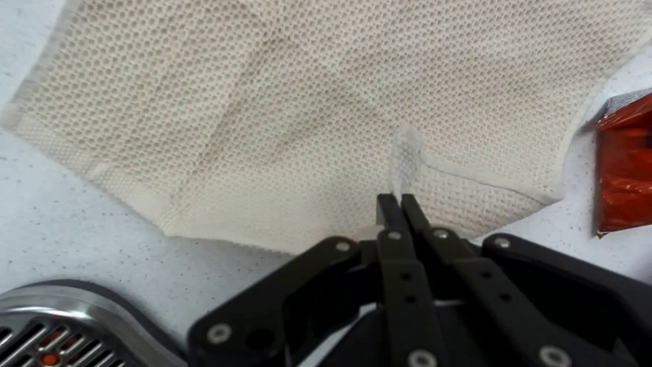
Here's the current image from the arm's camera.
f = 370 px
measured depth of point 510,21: 262 mm
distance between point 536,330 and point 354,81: 209 mm
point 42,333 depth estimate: 244 mm
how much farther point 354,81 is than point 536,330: 182 mm
